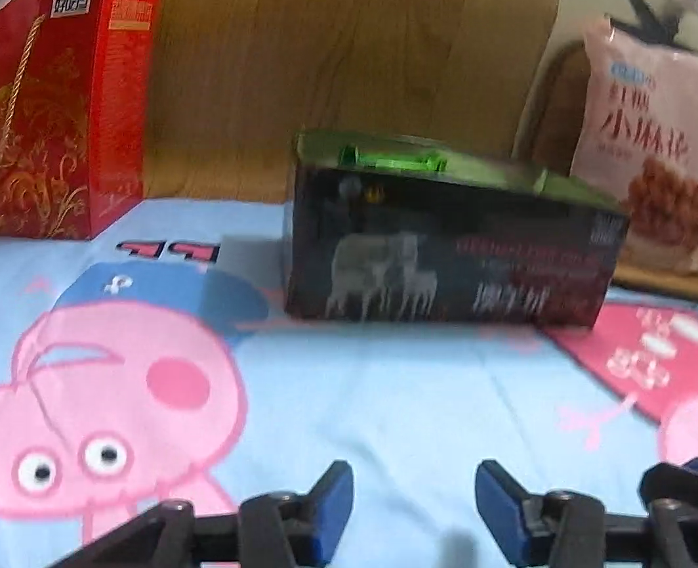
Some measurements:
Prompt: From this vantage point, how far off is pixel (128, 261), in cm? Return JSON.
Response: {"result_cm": 30.2}

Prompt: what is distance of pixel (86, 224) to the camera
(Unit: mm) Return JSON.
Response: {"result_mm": 329}

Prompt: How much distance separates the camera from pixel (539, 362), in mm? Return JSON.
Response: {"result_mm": 253}

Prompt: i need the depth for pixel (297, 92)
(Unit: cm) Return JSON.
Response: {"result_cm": 43.3}

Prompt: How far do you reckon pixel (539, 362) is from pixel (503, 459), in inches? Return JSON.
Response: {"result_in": 3.4}

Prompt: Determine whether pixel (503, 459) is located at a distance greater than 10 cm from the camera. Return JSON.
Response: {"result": true}

